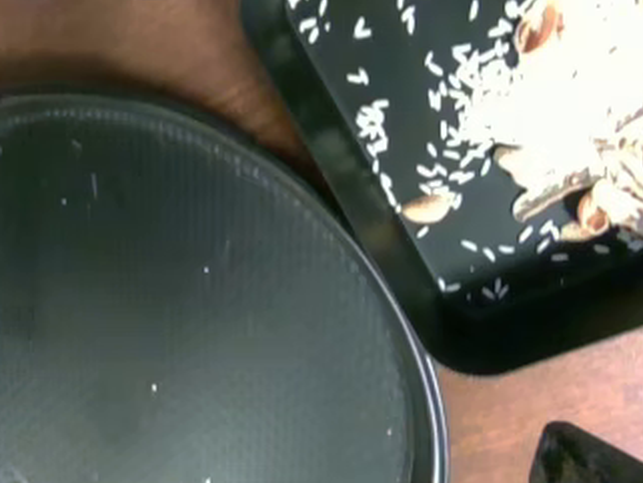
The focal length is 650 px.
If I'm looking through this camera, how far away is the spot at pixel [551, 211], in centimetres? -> approx. 28.3 centimetres
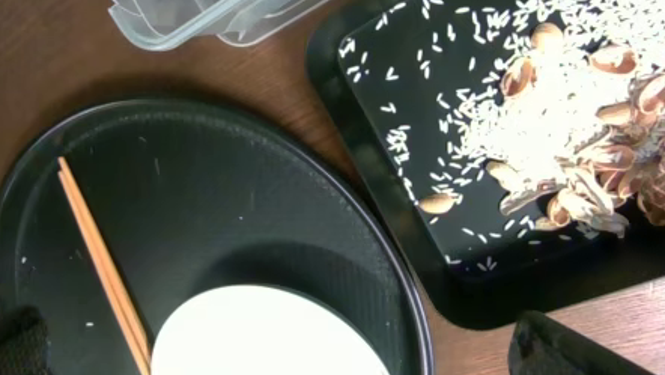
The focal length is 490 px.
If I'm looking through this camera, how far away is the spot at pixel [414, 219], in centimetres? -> approx. 30.5 centimetres
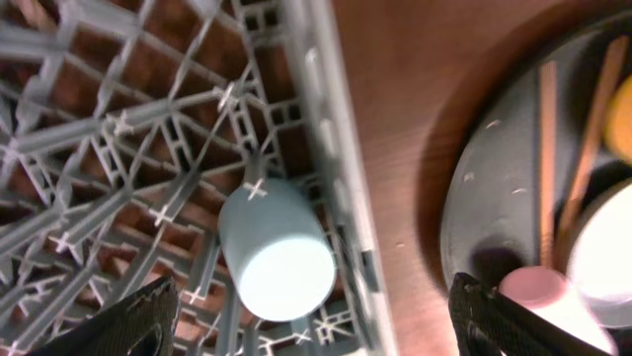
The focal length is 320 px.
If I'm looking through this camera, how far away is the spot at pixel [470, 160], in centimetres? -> approx. 29.4 centimetres
